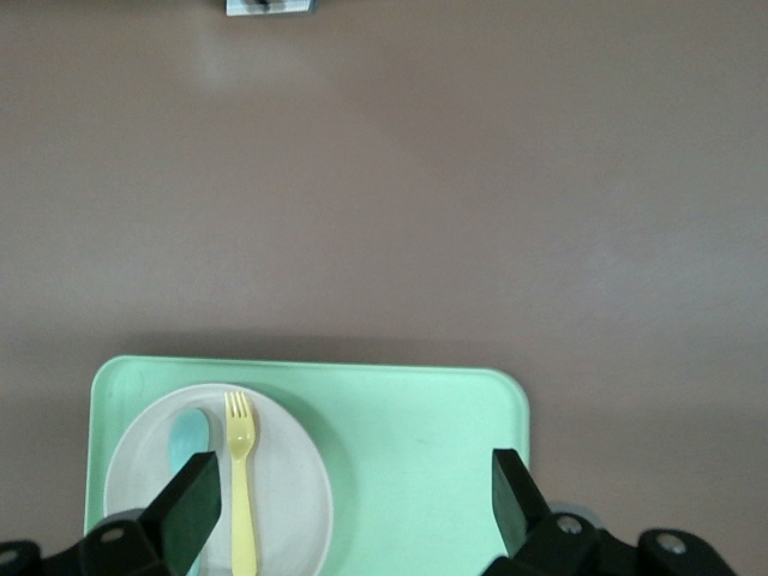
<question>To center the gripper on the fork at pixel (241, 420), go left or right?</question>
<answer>Aligning the TCP with the fork at pixel (241, 420) requires a shift to the left.</answer>
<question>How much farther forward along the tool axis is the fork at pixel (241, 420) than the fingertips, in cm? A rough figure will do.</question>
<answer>The approach-axis offset between the TCP and the fork at pixel (241, 420) is 21 centimeters.</answer>
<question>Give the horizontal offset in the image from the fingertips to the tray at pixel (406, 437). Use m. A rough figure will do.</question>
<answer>The lateral move that lines the hand up with the tray at pixel (406, 437) is 0.03 meters to the right.</answer>
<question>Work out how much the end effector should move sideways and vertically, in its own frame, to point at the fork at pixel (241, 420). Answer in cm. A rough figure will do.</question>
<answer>To line the gripper up with the fork at pixel (241, 420) in its own frame, it should move 11 centimeters to the left and 7 centimeters down.</answer>
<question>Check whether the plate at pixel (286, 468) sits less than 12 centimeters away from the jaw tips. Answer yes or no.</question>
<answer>no</answer>
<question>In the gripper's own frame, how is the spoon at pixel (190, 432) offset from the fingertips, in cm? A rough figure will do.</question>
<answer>The TCP reaches the spoon at pixel (190, 432) after a tool-frame translation of 15 centimeters to the left, 8 centimeters down and 21 centimeters forward.</answer>
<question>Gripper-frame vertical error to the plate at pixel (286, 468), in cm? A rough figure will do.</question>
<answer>The TCP, moving up or down in the gripper's own frame to center on the plate at pixel (286, 468), needs to go 11 centimeters down.</answer>
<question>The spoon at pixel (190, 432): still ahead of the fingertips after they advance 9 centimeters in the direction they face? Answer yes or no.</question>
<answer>yes</answer>
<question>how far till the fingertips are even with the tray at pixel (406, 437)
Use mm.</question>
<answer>To be level with the tray at pixel (406, 437), the gripper must still advance 208 millimeters.</answer>
